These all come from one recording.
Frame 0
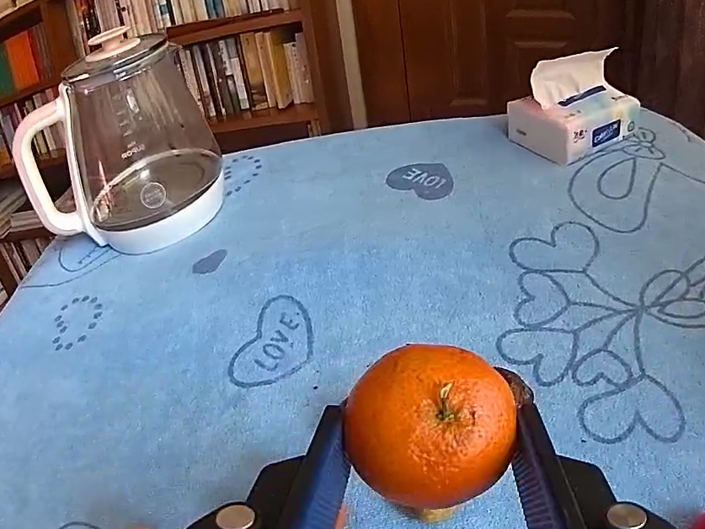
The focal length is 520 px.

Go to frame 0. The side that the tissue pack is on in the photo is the right.
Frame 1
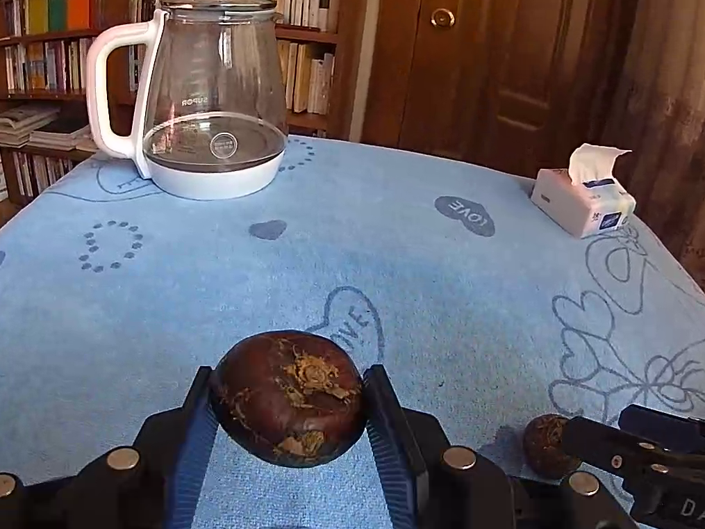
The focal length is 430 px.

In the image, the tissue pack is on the right.
